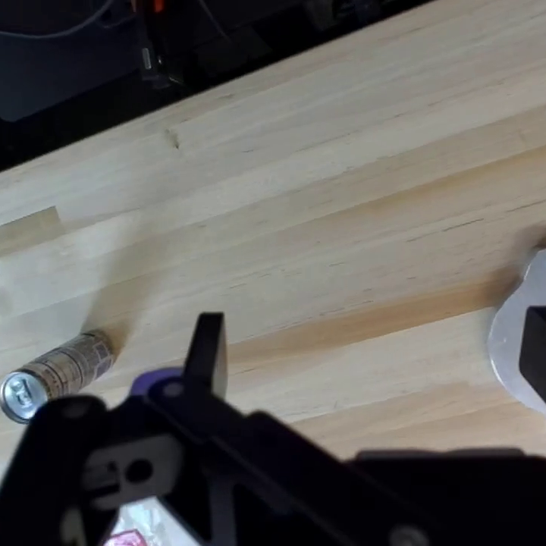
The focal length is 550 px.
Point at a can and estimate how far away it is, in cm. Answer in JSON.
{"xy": [57, 375], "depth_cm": 53.1}
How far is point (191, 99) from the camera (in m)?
0.569
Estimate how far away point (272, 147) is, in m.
0.560
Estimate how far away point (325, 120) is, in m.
0.546
